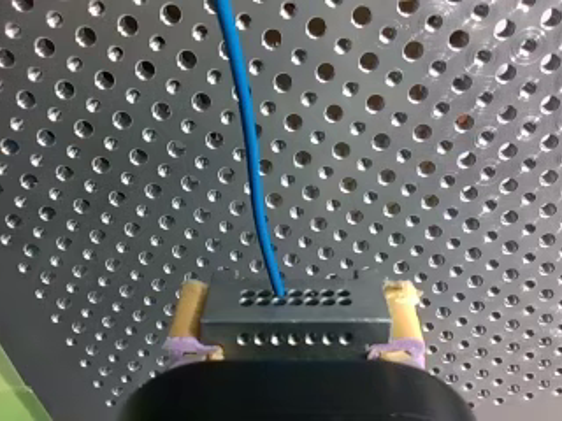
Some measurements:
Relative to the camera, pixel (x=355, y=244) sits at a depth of 29.7 cm.
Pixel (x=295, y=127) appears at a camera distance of 26.1 cm.
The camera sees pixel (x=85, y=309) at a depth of 32.3 cm.
